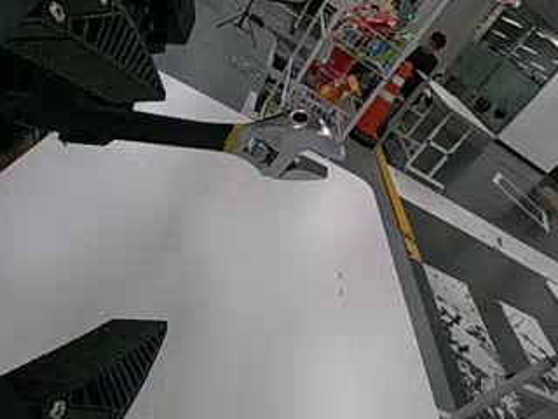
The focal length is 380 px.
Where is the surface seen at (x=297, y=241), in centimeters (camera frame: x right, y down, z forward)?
(3.1, 5.3, 62.2)

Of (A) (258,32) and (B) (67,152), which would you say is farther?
(A) (258,32)

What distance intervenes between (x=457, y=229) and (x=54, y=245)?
10.930ft

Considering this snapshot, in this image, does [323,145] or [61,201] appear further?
[61,201]

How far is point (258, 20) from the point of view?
4841mm

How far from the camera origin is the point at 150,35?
12.21 inches

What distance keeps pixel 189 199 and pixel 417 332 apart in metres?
1.66

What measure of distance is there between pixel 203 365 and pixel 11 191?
28.1 cm

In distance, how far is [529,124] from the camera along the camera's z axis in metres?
7.35

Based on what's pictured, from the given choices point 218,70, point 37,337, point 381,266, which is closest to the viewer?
point 37,337

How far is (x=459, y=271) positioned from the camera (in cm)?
262.3

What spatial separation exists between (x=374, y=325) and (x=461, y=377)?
5.033ft

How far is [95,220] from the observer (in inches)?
17.90

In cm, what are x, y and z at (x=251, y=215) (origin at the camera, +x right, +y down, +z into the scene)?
(-4.3, 1.0, 61.5)

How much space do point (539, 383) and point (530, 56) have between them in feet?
22.60

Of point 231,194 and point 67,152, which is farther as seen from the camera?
point 231,194

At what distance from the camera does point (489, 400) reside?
131.7 cm

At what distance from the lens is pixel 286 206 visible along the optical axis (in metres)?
0.68

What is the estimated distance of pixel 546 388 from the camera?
206.3 centimetres

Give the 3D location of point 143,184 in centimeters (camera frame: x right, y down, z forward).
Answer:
(-18.8, -3.5, 54.2)

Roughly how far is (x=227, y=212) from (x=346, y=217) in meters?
0.28

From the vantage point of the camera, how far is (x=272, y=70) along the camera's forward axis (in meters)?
2.02

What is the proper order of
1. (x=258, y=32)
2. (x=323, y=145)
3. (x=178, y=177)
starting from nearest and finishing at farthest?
1. (x=323, y=145)
2. (x=178, y=177)
3. (x=258, y=32)
